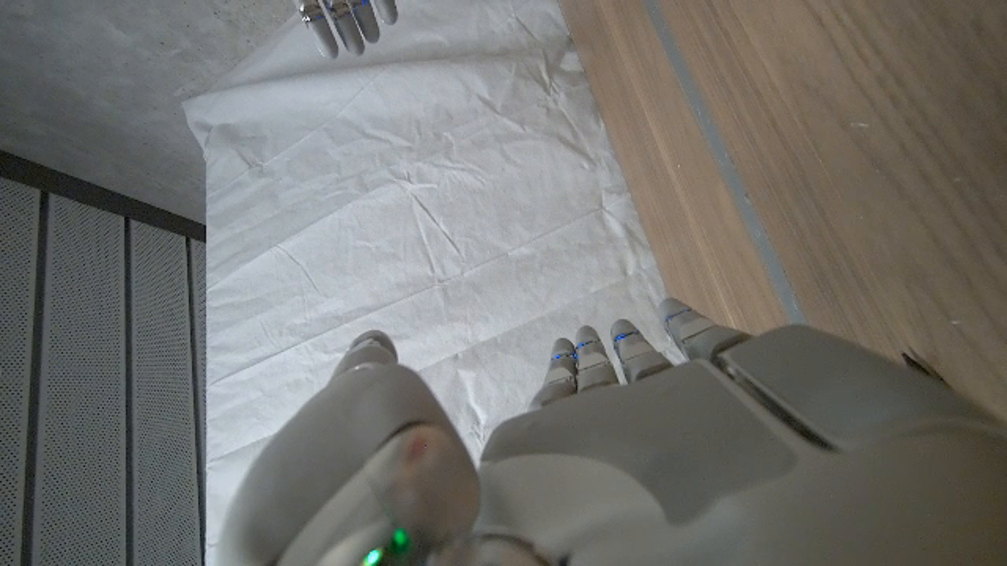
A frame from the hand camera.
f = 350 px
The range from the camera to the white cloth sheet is 603 mm.
